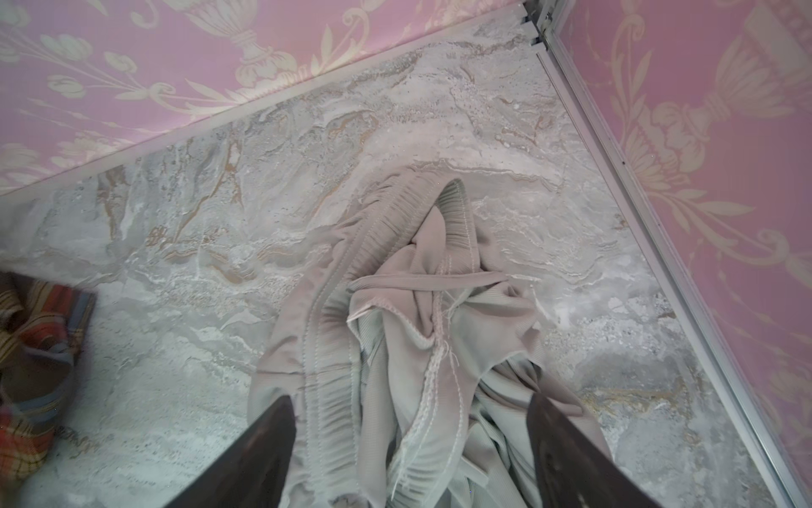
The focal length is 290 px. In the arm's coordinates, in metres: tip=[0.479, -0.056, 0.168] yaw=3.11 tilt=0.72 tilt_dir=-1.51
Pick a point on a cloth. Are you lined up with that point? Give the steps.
Cloth: pixel (401, 357)
Where the gripper would land if it went straight down: (413, 376)
Offset right in the picture ~ -0.006 m
Offset up in the picture ~ 0.010 m
Picture right, in the arm's axes = (cos(yaw), sin(yaw)) = (cos(3.11), sin(3.11)) = (-1.000, 0.032)
Picture up, in the arm's axes = (-sin(yaw), cos(yaw)) = (-0.032, -1.000)
Move = offset right * picture right + offset up * picture up = -0.006 * (-1.000, 0.032) + 0.010 * (-0.032, -1.000) = (0.006, -0.010) m
Target = tip + move = (0.479, -0.056) + (0.006, -0.010) = (0.485, -0.066) m
Distance to move = sqrt(0.006**2 + (-0.010)**2) = 0.012 m
Lined up (within 0.02 m)? 0.012 < 0.02, so yes
